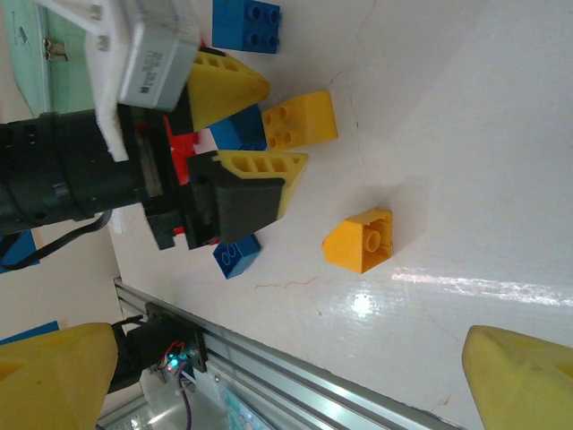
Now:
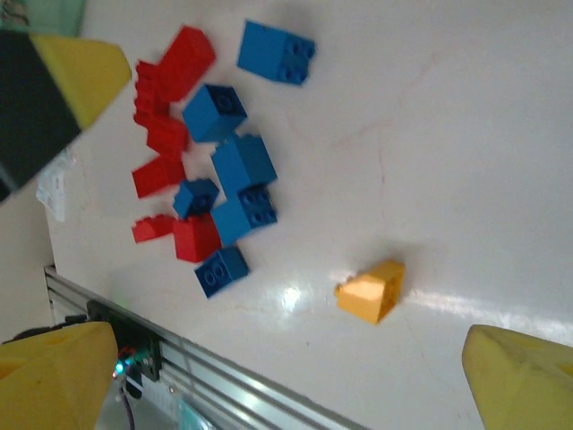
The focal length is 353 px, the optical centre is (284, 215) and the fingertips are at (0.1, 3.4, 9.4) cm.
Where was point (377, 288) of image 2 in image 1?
[355, 232]
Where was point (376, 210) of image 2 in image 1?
[356, 159]
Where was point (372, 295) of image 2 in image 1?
[352, 240]
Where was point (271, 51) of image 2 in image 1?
[235, 21]
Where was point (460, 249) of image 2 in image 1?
[440, 180]
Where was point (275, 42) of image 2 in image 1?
[237, 11]
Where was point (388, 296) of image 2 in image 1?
[374, 243]
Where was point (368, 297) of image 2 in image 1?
[349, 244]
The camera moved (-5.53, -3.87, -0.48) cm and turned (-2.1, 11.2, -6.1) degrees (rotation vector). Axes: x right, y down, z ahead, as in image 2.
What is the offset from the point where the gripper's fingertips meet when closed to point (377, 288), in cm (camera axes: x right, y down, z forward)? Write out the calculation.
Match in image 1: (355, 232)
Lens distortion: small
Corrected for the turn = (355, 232) rotated by (2.1, -11.2, 6.1) degrees = (284, 222)
Parallax in x = 284 − 377 = -93 px
Pixels from centre = 284 − 284 = 0 px
Depth = (focal length × move right − pixels from centre × move ahead) / parallax = (353 × (-5.53) − 0 × (-0.48)) / (-93) = (-1952.09 − 0) / (-93) = -1952.09 / (-93) = 21.0 cm
Right of the camera = (x − centre x) × depth / focal length = (377 − 284) × 21.0 / 353 = 5.5 cm
Down from the camera = (y − centre y) × depth / focal length = (288 − 215) × 21.0 / 353 = 4.3 cm
Offset = (right, down, depth) − fingertips = (5.5, 4.3, 21.0) − (0.1, 3.4, 9.4) = (5.4, 0.9, 11.6) cm
Between the fingers? no
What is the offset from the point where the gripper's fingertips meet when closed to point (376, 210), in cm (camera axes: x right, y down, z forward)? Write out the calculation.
Match in image 1: (356, 159)
Lens distortion: small
Corrected for the turn = (356, 159) rotated by (2.1, -11.2, 6.1) degrees = (292, 151)
Parallax in x = 292 − 376 = -84 px
Pixels from centre = 292 − 284 = 8 px
Depth = (focal length × move right − pixels from centre × move ahead) / parallax = (353 × (-5.53) − 8 × (-0.48)) / (-84) = (-1952.09 − (-3.84)) / (-84) = -1948.25 / (-84) = 23.2 cm
Right of the camera = (x − centre x) × depth / focal length = (376 − 284) × 23.2 / 353 = 6.0 cm
Down from the camera = (y − centre y) × depth / focal length = (210 − 215) × 23.2 / 353 = -0.3 cm
Offset = (right, down, depth) − fingertips = (6.0, -0.3, 23.2) − (0.1, 3.4, 9.4) = (5.9, -3.7, 13.8) cm
Between the fingers? no
